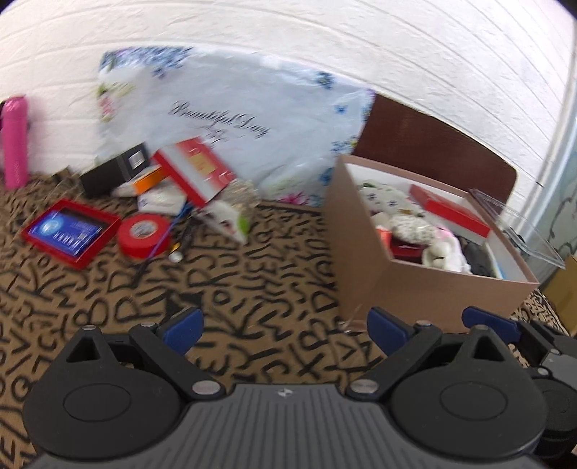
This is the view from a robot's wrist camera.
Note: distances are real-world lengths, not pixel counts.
Calculate the distance from point x=281, y=355 to point x=140, y=74. A rough figure will do. -> approx. 459 millimetres
Tell me the depth offset from point x=281, y=355 to point x=286, y=296. A rough figure will do. -> approx. 64 millimetres
How far does point x=448, y=210 lie from the point of view of this shot? A rough figure will do. -> approx. 353 millimetres
Let me check the distance from point x=341, y=168 to point x=286, y=296. A rough figure will do. -> approx. 217 millimetres
Could you tell me how far apart point x=165, y=282 and point x=448, y=210 really are? A rough figure will do. -> approx. 403 millimetres
What's the distance from my viewpoint to point x=165, y=282? A rough figure will do. -> approx. 281 millimetres
Relative to point x=140, y=74, how far back does point x=500, y=194 sit? A rough figure will do. -> approx. 198 millimetres
Please tell me the depth of point x=341, y=168 as seen from the camera. A rough figure will do. -> approx. 398 millimetres
